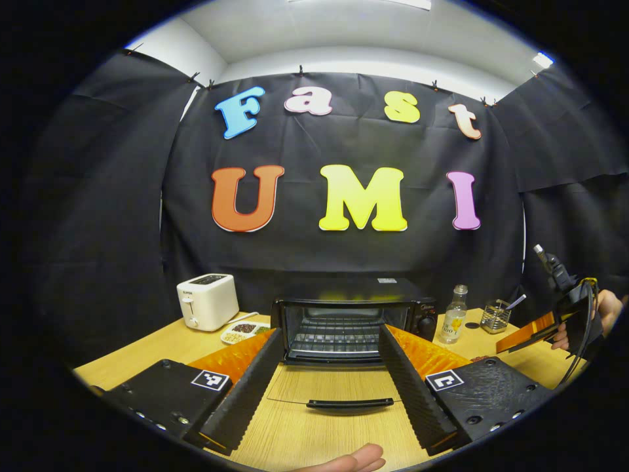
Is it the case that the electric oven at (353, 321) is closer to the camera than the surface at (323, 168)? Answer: yes
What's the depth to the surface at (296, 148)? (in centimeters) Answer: Somewhere near 78.7 centimeters.
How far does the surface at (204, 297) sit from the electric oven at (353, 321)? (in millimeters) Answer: Just about 418 millimeters.
